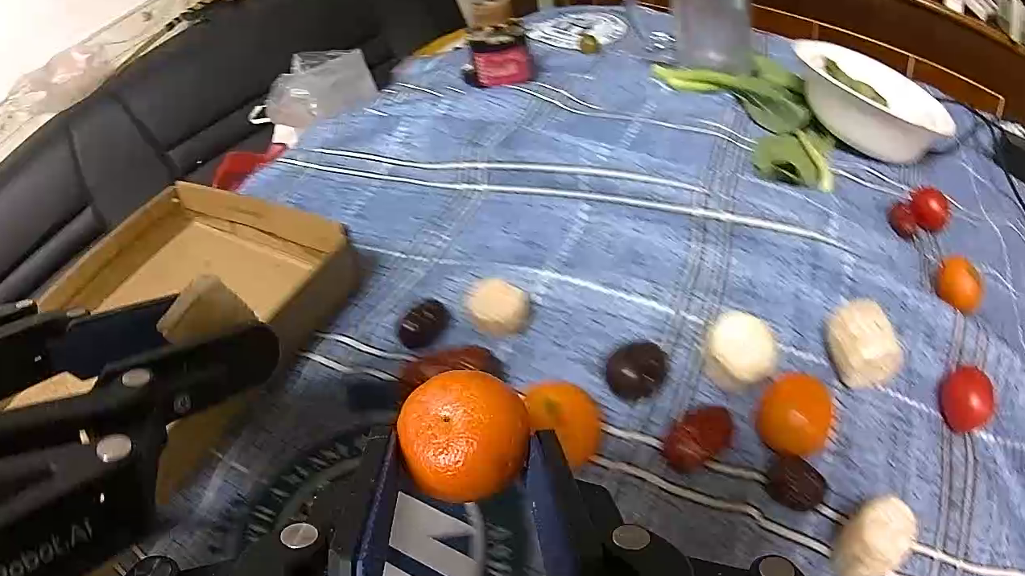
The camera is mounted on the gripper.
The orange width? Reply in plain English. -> Something like 3.1 cm.
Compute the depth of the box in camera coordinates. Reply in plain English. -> Approximately 32.7 cm.
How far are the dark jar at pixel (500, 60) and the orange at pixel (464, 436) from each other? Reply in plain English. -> ~40.7 cm
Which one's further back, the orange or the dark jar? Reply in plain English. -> The dark jar is farther.
